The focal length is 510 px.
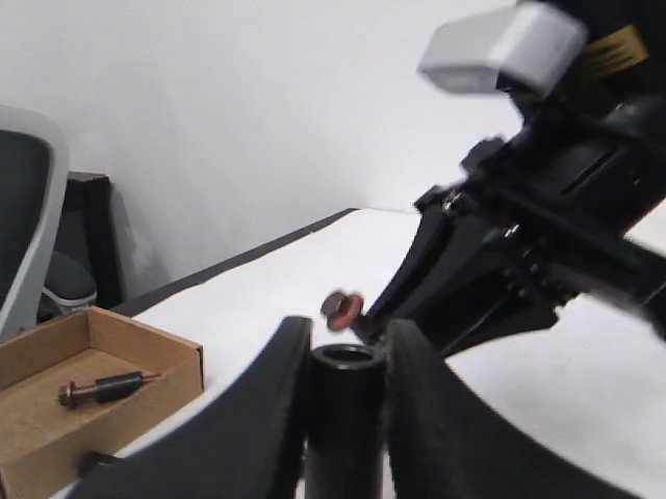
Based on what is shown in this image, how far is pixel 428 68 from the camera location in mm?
211

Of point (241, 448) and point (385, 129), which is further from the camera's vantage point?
point (385, 129)

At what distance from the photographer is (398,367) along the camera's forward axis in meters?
0.102

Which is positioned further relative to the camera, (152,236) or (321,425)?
(152,236)

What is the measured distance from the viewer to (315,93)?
87.3cm

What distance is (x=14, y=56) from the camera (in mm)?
1314

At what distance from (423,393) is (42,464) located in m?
0.318

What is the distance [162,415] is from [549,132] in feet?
1.068

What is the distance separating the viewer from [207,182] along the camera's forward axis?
1102 mm

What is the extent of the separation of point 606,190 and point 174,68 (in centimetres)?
97.8

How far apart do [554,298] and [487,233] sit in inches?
1.55

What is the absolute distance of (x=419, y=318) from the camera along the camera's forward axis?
20.8 cm

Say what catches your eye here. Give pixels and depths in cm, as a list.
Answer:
- black sleeve (343, 417): 10.4 cm

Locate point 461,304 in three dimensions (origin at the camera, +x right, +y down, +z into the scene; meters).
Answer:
(0.052, 0.032, 0.211)

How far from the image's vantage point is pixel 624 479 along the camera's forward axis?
1.018 ft

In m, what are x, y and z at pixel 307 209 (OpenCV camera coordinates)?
(-0.051, -0.034, 0.981)

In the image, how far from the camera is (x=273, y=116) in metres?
0.942

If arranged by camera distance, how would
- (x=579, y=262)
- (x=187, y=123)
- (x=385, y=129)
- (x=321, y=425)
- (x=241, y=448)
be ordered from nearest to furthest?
(x=241, y=448) < (x=321, y=425) < (x=579, y=262) < (x=385, y=129) < (x=187, y=123)
